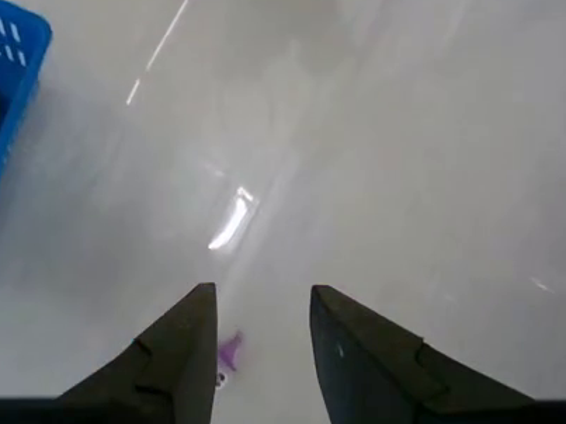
### Depth estimate for pixel (357, 369), please. (Unit: inches)
3.1 inches

### For this photo, is pixel (429, 166) or pixel (229, 6) closer to the camera?
pixel (229, 6)

### What distance separates pixel (120, 243) from pixel (429, 166)? (Unit: inches)
8.6 inches

### From where the camera stands, is pixel (16, 82) or pixel (320, 271) closer?
pixel (16, 82)

